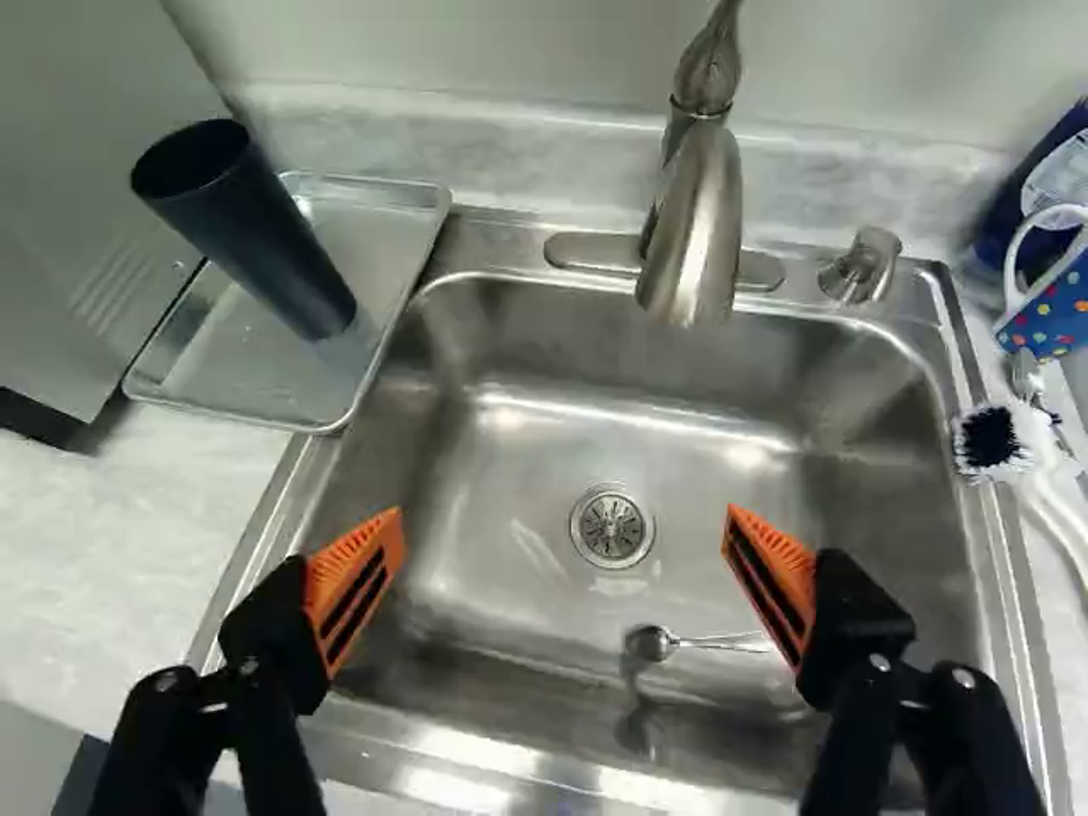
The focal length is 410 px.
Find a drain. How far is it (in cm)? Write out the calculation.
Position in the image: (612, 527)
Endpoints: (579, 501), (642, 559)
Apparent size = √((642 − 579)² + (559 − 501)²) = 86 px
Physical size ≈ 11.0 cm
Distance = focal length × physical size ÷ apparent size = 410 × 11.0 ÷ 86 = 52.4 cm
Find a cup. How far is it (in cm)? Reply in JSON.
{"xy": [255, 238], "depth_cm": 30.6}
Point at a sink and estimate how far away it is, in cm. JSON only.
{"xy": [510, 458], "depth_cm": 58.2}
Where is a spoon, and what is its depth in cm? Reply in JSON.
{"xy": [650, 643], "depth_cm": 48.7}
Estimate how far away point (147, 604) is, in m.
0.31
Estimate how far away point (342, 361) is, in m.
0.40
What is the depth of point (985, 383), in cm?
38.3
